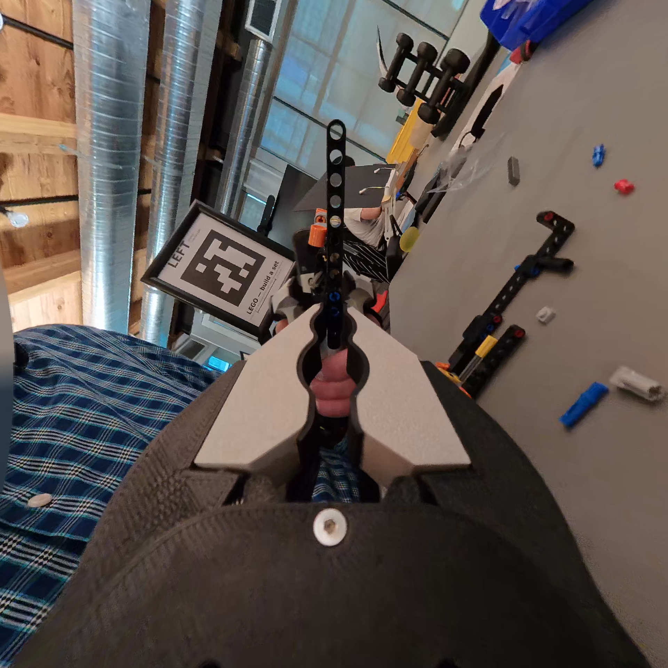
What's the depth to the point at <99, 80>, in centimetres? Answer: about 199.6 cm
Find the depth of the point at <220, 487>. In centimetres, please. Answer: about 5.9 cm
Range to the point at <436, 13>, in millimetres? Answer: about 3560 mm
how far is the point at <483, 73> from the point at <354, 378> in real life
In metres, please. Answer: about 1.165 m
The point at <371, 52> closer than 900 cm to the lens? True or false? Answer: true
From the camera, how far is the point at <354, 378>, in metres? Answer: about 0.109 m
